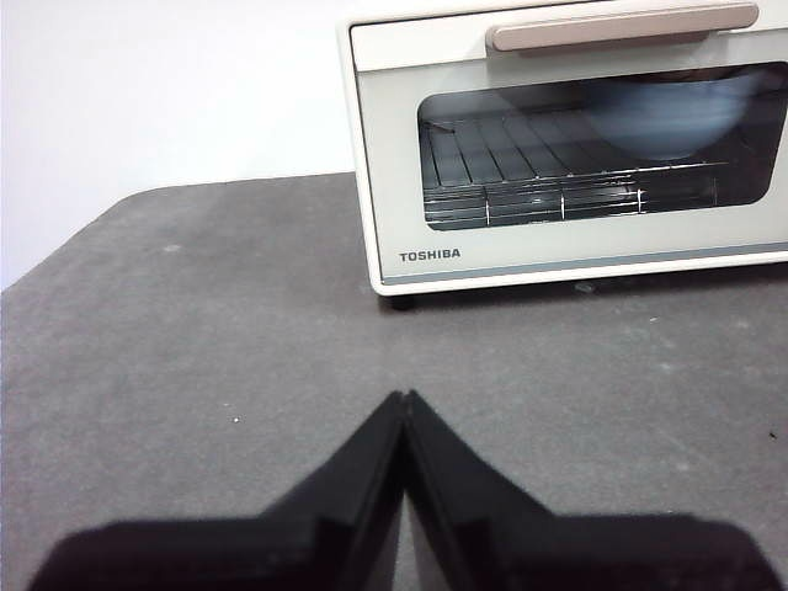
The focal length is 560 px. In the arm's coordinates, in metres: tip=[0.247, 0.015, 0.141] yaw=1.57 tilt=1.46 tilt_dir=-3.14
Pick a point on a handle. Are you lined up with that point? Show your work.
Handle: pixel (698, 24)
Spot straight below the gripper: below the picture
Gap right in the picture: about 0.155 m
Gap up in the picture: about 0.222 m
Picture right, in the arm's axes = (cos(yaw), sin(yaw)) = (cos(1.57), sin(1.57)) = (0.001, 1.000)
Picture up, in the arm's axes = (-sin(yaw), cos(yaw)) = (-1.000, 0.001)
Move = gap right * picture right + gap up * picture up = 0.155 * (0.001, 1.000) + 0.222 * (-1.000, 0.001) = (-0.222, 0.155) m
Goal = tip + move = (0.247, 0.015) + (-0.222, 0.155) = (0.025, 0.170) m
Distance to move = sqrt((-0.222)^2 + 0.155^2) = 0.271 m
Lined up (within 0.02 m)? 0.271 >= 0.02, so no
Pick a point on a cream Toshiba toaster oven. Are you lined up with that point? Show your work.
Cream Toshiba toaster oven: pixel (631, 89)
Spot straight below the gripper: below the picture
Gap right in the picture: about 0.135 m
Gap up in the picture: about 0.252 m
Picture right, in the arm's axes = (cos(yaw), sin(yaw)) = (cos(1.57), sin(1.57)) = (0.001, 1.000)
Picture up, in the arm's axes = (-sin(yaw), cos(yaw)) = (-1.000, 0.001)
Move = gap right * picture right + gap up * picture up = 0.135 * (0.001, 1.000) + 0.252 * (-1.000, 0.001) = (-0.252, 0.135) m
Goal = tip + move = (0.247, 0.015) + (-0.252, 0.135) = (-0.005, 0.150) m
Distance to move = sqrt((-0.252)^2 + 0.135^2) = 0.286 m
Lined up (within 0.02 m)? 0.286 >= 0.02, so no
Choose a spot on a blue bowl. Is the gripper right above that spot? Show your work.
Blue bowl: pixel (655, 120)
Spot straight below the gripper: below the picture
Gap right in the picture: about 0.153 m
Gap up in the picture: about 0.255 m
Picture right, in the arm's axes = (cos(yaw), sin(yaw)) = (cos(1.57), sin(1.57)) = (0.001, 1.000)
Picture up, in the arm's axes = (-sin(yaw), cos(yaw)) = (-1.000, 0.001)
Move = gap right * picture right + gap up * picture up = 0.153 * (0.001, 1.000) + 0.255 * (-1.000, 0.001) = (-0.255, 0.153) m
Goal = tip + move = (0.247, 0.015) + (-0.255, 0.153) = (-0.008, 0.168) m
Distance to move = sqrt((-0.255)^2 + 0.153^2) = 0.297 m
Lined up (within 0.02 m)? 0.297 >= 0.02, so no
